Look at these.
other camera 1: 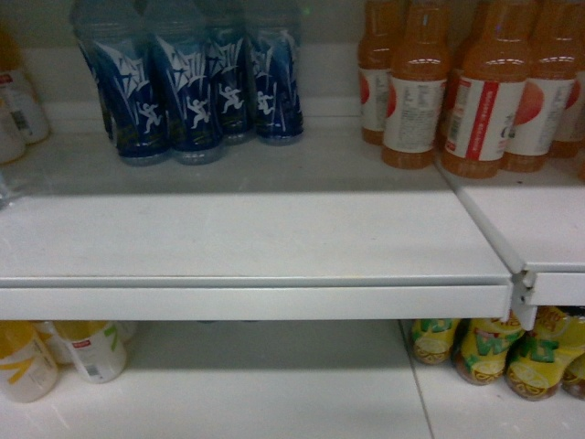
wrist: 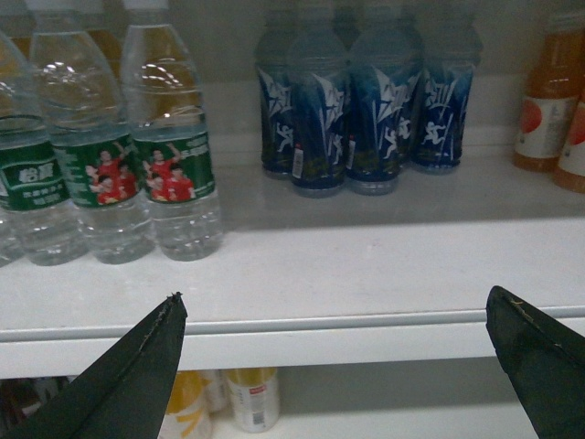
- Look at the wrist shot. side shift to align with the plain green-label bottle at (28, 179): Left 23 cm.
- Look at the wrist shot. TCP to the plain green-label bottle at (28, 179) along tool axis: 21 cm.
